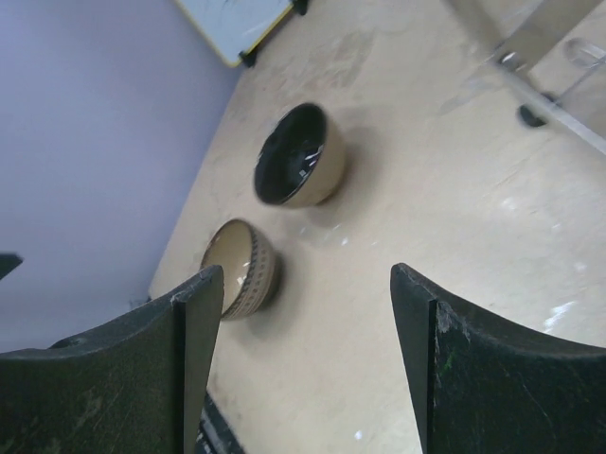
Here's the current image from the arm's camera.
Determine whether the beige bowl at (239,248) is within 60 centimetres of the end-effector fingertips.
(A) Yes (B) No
(A)
